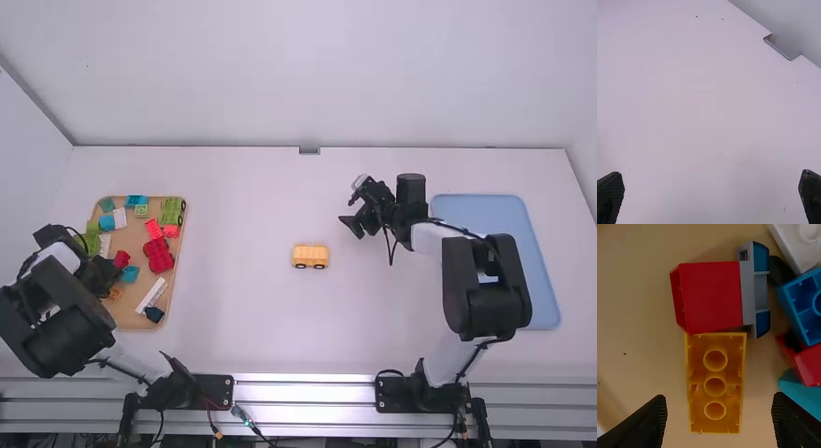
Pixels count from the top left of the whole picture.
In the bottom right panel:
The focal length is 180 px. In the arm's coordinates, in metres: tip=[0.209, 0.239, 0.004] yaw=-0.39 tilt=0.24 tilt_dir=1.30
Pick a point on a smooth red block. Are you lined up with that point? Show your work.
Smooth red block: at (711, 296)
Going straight down, the gripper lands at: (720, 389)
Gap right in the image ≈ -0.004 m
Gap up in the image ≈ 0.055 m
Image right, in the arm's axes = (cos(yaw), sin(yaw)) = (cos(-0.39), sin(-0.39)) = (0.925, -0.380)
Image up, in the arm's axes = (-sin(yaw), cos(yaw)) = (0.380, 0.925)
Move = gap right × image right + gap up × image up = -0.004 × (0.925, -0.380) + 0.055 × (0.380, 0.925) = (0.017, 0.052) m
Target = tip + move = (0.209, 0.239) + (0.017, 0.052) = (0.226, 0.291) m
Length of the move = √(0.017² + 0.052²) = 0.055 m
Lined up (within 0.02 m)? 0.055 ≥ 0.02, so no
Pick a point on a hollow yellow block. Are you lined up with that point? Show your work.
Hollow yellow block: at (715, 422)
Going straight down, the gripper lands at: (720, 389)
Gap right in the image ≈ -0.004 m
Gap up in the image ≈ -0.025 m
Image right, in the arm's axes = (cos(yaw), sin(yaw)) = (cos(-0.39), sin(-0.39)) = (0.925, -0.380)
Image up, in the arm's axes = (-sin(yaw), cos(yaw)) = (0.380, 0.925)
Move = gap right × image right + gap up × image up = -0.004 × (0.925, -0.380) + (-0.025) × (0.380, 0.925) = (-0.013, -0.022) m
Target = tip + move = (0.209, 0.239) + (-0.013, -0.022) = (0.196, 0.217) m
Length of the move = √((-0.013)² + (-0.022)²) = 0.026 m
Lined up (within 0.02 m)? 0.026 ≥ 0.02, so no
